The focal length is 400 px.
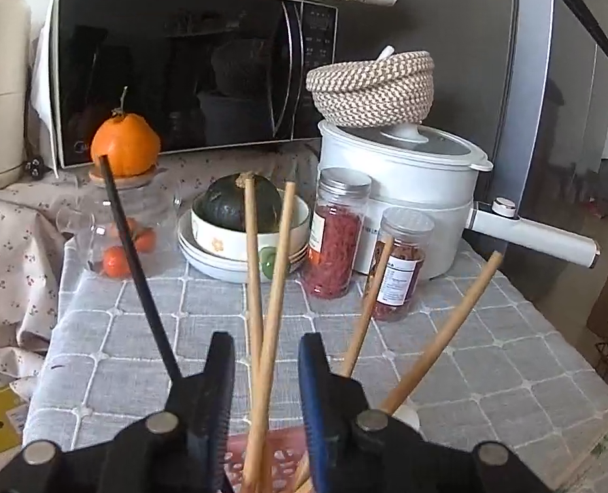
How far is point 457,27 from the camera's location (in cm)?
61.1

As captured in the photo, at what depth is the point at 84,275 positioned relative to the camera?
44.9 centimetres

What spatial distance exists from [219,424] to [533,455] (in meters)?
0.342

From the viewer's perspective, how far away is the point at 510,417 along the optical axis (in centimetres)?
32.9

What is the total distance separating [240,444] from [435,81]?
0.706 metres

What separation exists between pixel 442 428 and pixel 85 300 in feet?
1.296

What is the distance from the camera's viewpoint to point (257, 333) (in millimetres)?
180

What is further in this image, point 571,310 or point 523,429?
point 571,310

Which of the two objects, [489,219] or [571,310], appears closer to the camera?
[489,219]

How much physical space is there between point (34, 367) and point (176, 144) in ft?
1.308

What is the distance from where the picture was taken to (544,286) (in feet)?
3.643

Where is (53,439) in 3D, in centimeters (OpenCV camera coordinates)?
(-19.3, 15.5, 24.5)

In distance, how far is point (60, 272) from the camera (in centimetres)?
49.4

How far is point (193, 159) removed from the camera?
0.594 m

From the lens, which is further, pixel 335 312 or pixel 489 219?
pixel 489 219

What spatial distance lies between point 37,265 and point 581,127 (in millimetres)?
1111

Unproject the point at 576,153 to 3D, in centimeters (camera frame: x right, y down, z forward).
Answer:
(66.7, -22.0, 79.3)

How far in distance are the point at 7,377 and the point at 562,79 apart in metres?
1.044

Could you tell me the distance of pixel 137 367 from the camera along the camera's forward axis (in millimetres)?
334

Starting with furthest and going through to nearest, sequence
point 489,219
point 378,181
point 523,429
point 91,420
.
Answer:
point 489,219
point 378,181
point 523,429
point 91,420

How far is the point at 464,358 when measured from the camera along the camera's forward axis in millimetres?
403

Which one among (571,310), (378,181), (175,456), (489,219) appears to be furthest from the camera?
(571,310)

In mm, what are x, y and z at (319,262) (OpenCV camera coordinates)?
(18, 18, 461)
